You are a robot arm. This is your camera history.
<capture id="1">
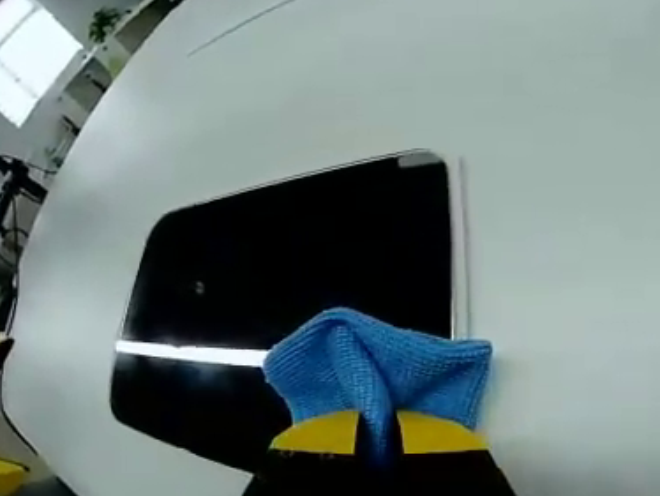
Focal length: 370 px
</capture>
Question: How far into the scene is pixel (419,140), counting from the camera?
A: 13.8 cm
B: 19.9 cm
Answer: B

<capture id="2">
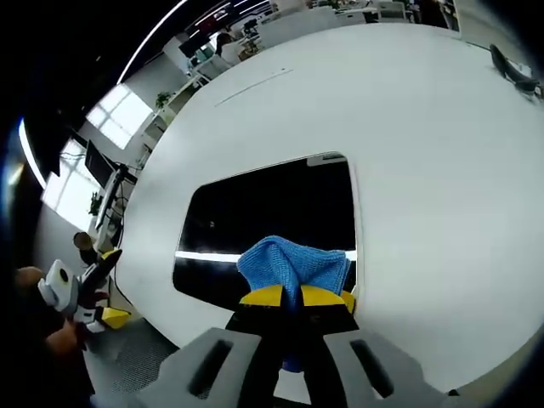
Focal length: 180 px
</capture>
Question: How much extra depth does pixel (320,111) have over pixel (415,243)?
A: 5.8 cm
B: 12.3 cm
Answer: B

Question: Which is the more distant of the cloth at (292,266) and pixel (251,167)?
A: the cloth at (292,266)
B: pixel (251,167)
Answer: B

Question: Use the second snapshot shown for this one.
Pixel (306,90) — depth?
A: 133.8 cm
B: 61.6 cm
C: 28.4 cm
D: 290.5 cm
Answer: C

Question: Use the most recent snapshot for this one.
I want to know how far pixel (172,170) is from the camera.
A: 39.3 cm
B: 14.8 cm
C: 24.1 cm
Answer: A

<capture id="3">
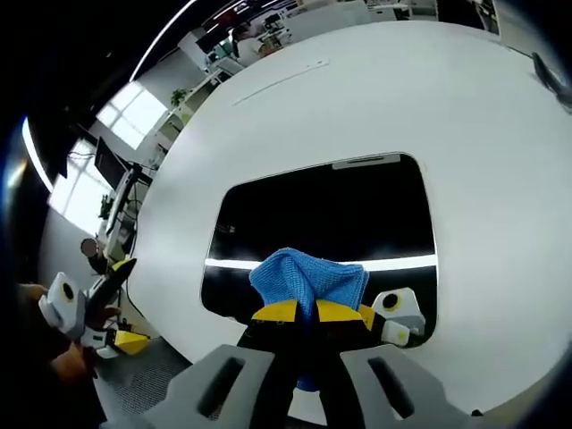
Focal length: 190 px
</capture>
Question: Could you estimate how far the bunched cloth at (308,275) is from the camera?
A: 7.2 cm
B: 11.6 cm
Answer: B

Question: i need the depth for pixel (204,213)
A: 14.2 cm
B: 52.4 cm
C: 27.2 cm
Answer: C

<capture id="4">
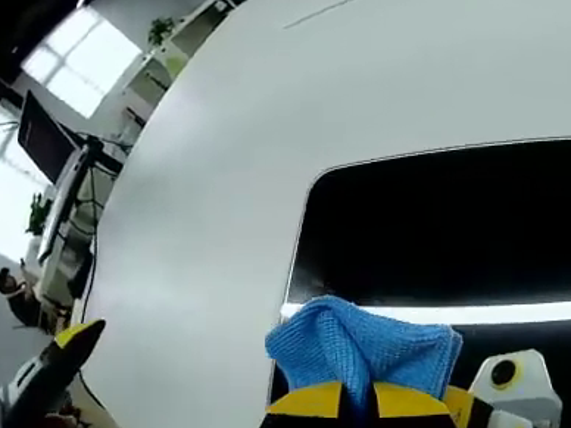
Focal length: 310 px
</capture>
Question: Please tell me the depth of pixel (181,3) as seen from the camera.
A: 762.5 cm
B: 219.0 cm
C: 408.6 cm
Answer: C

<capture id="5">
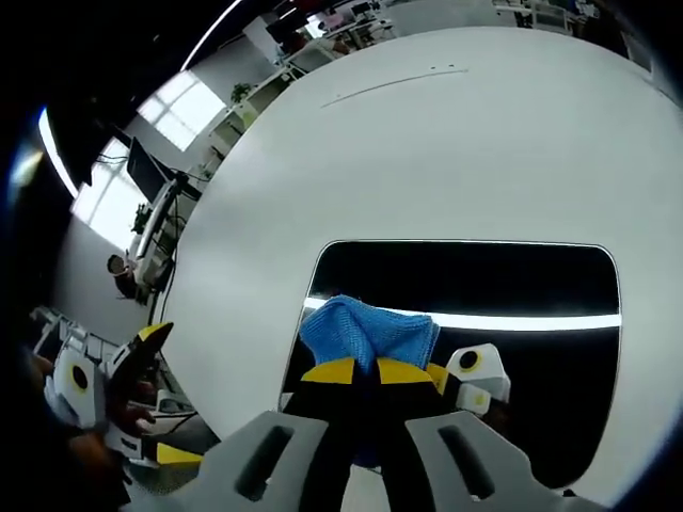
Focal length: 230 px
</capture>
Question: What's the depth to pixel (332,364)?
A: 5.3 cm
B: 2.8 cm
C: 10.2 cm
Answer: C

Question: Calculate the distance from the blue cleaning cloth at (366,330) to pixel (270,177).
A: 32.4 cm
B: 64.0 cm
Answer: A

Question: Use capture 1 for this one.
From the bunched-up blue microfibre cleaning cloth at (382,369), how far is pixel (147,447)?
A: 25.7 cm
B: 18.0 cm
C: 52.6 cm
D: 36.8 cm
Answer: B

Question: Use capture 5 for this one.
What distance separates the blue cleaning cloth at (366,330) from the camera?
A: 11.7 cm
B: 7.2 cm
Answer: A

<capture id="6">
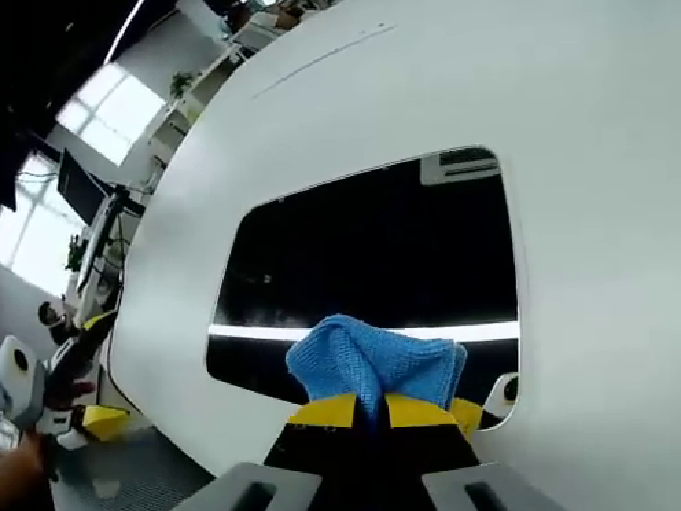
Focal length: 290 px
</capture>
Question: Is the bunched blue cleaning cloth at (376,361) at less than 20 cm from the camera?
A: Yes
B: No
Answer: A

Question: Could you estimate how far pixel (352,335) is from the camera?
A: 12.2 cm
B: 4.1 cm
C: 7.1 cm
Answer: A

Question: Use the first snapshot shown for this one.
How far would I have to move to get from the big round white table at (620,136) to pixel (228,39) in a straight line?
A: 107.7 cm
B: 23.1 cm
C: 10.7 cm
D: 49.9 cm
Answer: D

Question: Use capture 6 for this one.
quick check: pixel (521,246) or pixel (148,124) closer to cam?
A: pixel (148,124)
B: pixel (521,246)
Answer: B

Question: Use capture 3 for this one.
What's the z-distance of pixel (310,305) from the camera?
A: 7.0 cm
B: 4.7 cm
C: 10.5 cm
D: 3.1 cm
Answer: C

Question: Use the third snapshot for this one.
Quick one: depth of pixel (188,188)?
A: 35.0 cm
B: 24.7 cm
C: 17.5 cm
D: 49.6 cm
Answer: A

